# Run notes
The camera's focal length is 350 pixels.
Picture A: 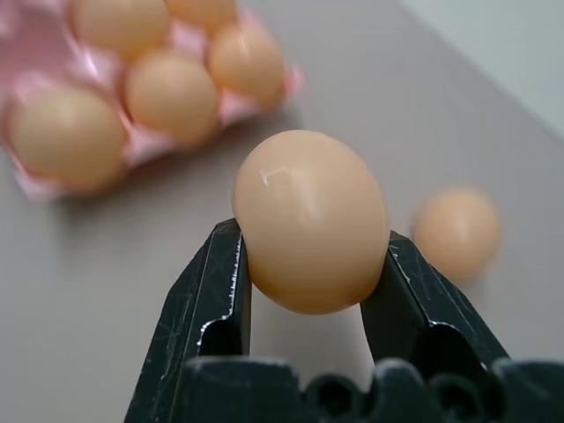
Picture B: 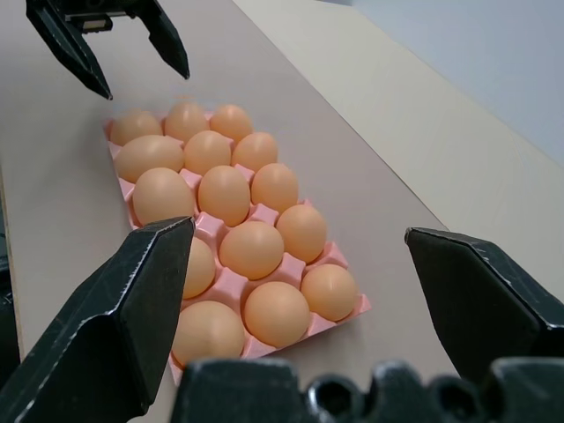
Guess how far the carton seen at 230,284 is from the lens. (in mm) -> 217 mm
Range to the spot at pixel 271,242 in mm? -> 232 mm
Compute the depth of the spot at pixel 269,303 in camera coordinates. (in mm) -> 208 mm
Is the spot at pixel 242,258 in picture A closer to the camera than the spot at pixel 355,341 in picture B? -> Yes
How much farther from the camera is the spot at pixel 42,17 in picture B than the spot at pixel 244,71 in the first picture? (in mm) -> 56 mm
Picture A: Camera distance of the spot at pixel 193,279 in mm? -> 66 mm
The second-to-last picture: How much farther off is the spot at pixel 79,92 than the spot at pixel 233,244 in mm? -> 64 mm
